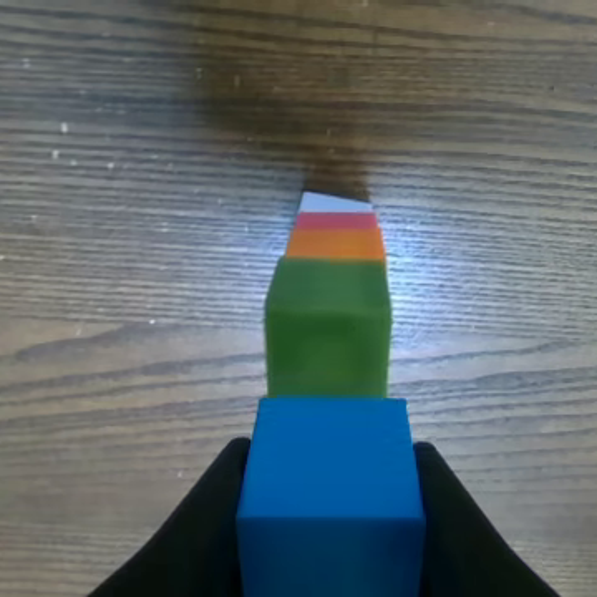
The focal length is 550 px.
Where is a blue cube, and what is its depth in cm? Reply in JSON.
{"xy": [330, 473], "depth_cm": 7.8}
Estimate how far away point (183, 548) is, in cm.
6.5
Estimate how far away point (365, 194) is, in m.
0.202
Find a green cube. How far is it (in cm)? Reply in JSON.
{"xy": [327, 334], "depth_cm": 11.2}
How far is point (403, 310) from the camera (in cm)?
22.1
